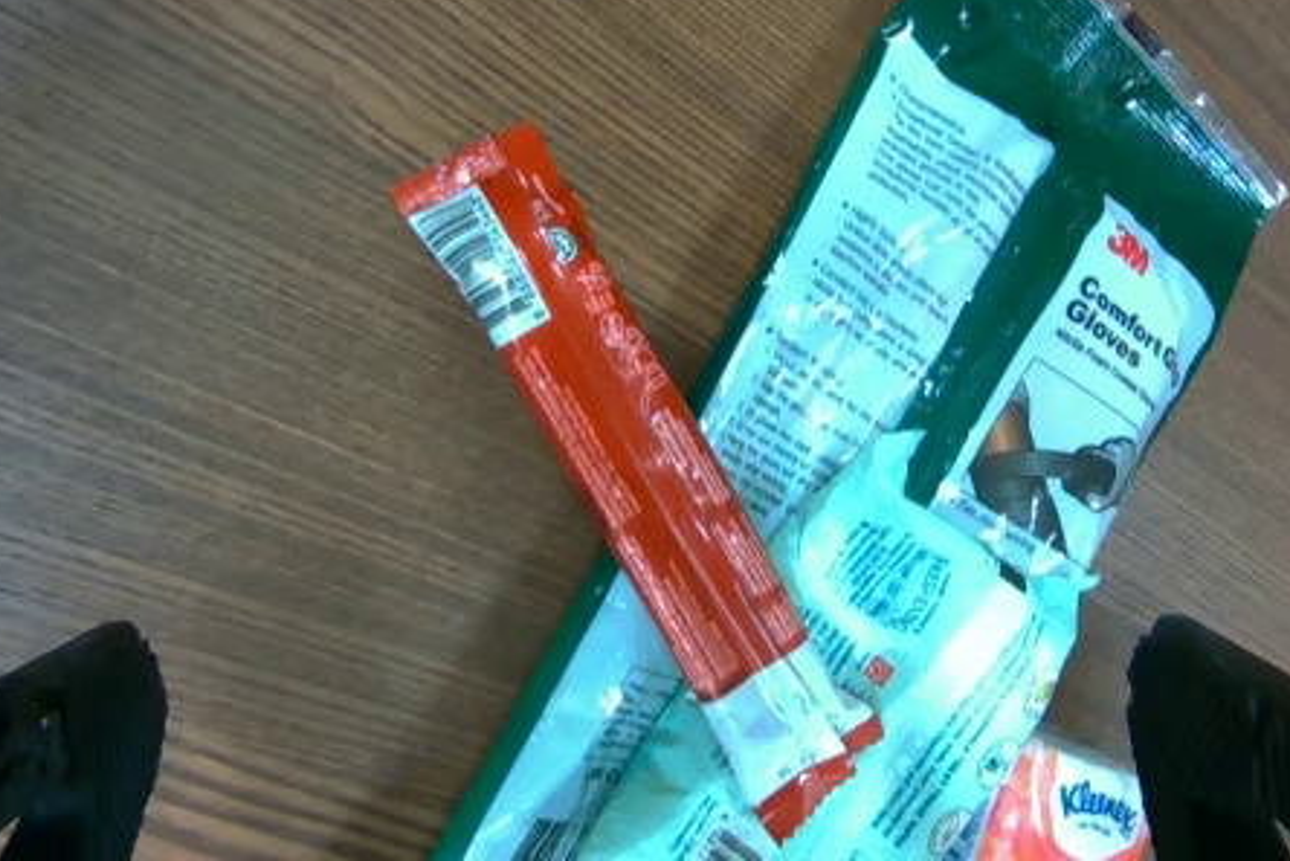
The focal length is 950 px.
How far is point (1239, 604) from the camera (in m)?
0.297
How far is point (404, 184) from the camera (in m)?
0.190
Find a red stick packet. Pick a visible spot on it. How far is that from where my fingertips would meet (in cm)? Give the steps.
Where the fingertips would meet: at (643, 674), depth ≈ 9.5 cm
Red stick packet: at (491, 210), depth ≈ 19.2 cm
Forward = object depth - fingertip depth = 19.2 - 9.5 = 9.7 cm
Right of the fingertips ≈ -3.2 cm
Down from the fingertips ≈ -6.0 cm
Distance = √(forward² + right² + down²) = √(9.7² + (-3.2)² + (-6.0)²) = 11.8 cm
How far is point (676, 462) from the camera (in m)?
0.193
